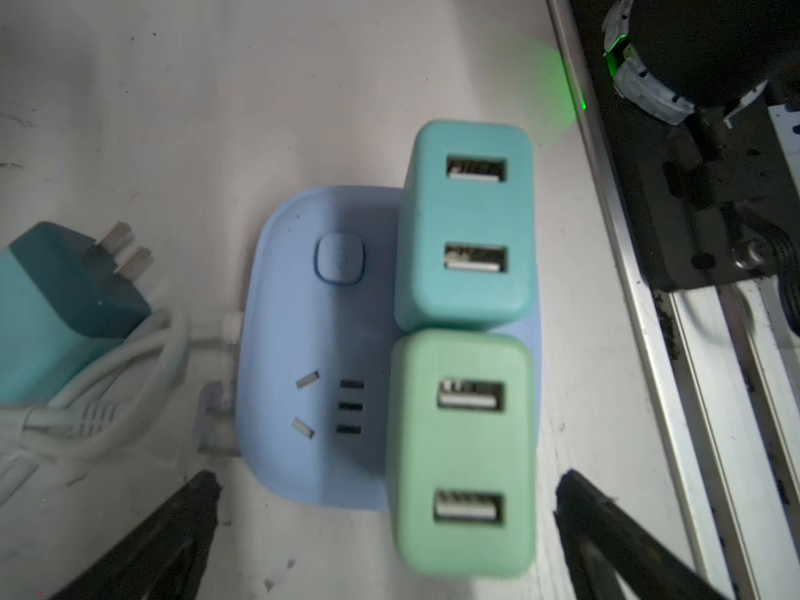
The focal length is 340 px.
Is the separation between the loose teal plug @ (39,316) and the tool tip below 0.18 meters?
Answer: Yes
Give the two-axis move, ignoring depth, that centers the gripper on the green plug @ (464,456). Reply in plain English.
Answer: 0.015 meters to the right and 0.034 meters up in the gripper's frame.
